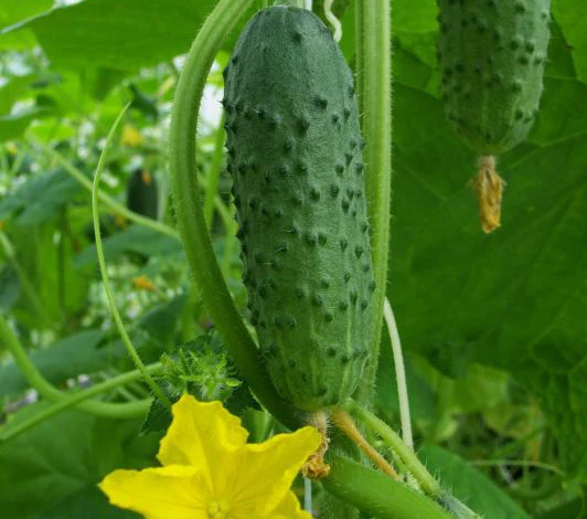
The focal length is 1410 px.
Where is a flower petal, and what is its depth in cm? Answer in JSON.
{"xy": [267, 470], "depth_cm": 32.4}
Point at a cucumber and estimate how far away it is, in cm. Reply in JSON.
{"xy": [299, 204], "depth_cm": 34.8}
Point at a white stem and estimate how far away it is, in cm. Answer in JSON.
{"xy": [399, 374], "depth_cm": 40.1}
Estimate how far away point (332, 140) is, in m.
0.352
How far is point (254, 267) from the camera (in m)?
0.352
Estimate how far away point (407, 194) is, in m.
0.568
